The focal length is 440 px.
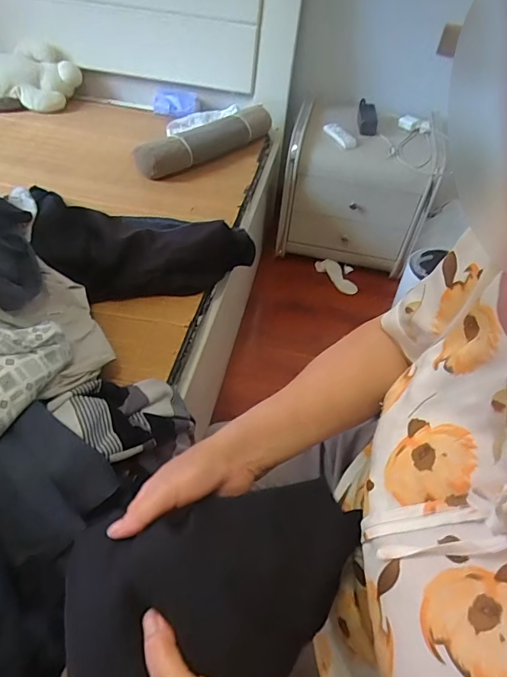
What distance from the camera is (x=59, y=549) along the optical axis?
0.552 metres

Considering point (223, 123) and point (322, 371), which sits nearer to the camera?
point (322, 371)

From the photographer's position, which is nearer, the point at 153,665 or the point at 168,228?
the point at 153,665

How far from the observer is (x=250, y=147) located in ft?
4.664

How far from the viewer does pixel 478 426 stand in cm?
29.4

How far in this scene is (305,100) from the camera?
1545mm

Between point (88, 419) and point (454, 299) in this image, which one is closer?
point (454, 299)

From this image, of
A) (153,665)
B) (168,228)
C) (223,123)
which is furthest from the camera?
(223,123)

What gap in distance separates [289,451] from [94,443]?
33.1 cm

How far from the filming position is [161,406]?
73.5 centimetres

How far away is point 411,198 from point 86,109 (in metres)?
1.156

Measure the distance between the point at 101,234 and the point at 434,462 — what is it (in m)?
0.851

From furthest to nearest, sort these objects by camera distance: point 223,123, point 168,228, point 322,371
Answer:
point 223,123, point 168,228, point 322,371

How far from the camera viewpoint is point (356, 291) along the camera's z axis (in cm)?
163.2

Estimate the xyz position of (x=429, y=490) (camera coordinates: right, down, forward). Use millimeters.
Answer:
(122, 105, 305)

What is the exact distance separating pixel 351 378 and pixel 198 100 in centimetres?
143.7

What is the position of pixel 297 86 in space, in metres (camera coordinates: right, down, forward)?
(0.153, -0.874, 1.533)

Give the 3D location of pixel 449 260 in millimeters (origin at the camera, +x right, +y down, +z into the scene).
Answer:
(161, -65, 364)

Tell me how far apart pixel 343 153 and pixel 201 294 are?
80.8 centimetres

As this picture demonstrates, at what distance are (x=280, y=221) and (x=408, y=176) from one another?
44.6cm

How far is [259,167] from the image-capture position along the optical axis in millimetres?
1428

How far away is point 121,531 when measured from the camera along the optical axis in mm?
353

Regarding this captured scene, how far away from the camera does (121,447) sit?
639 mm
